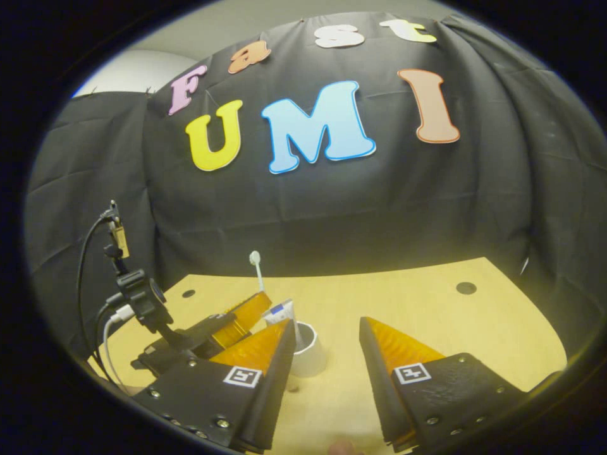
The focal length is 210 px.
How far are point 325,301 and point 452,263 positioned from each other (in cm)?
38.3

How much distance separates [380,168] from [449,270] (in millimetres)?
375

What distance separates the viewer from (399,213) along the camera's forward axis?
1.735 ft

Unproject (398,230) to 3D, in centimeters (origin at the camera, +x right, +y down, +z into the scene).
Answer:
(27.6, 1.0, 54.4)

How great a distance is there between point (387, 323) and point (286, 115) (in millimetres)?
699

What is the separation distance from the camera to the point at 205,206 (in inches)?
29.84

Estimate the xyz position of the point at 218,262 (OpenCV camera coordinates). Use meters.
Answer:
(-0.372, 0.168, 0.812)

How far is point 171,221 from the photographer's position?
2.775 ft

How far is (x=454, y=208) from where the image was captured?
1.536 feet

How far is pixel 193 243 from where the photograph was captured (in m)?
0.834

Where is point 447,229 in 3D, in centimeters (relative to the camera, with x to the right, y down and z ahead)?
(42.5, 0.5, 49.3)

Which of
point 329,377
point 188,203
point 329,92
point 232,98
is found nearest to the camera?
point 329,377

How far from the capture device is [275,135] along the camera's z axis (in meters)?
0.590

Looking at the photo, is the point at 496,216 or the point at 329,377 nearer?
the point at 329,377

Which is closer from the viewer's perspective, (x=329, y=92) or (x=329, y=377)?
(x=329, y=377)

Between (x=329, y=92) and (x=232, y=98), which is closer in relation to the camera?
(x=329, y=92)

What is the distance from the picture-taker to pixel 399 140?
466 millimetres

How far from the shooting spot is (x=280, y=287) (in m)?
0.547

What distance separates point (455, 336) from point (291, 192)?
60.1 cm

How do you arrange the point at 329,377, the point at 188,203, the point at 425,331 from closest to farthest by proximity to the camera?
the point at 329,377, the point at 425,331, the point at 188,203

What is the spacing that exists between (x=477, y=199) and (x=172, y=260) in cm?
133.1

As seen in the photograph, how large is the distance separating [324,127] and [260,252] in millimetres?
520

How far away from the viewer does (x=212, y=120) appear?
2.170 feet
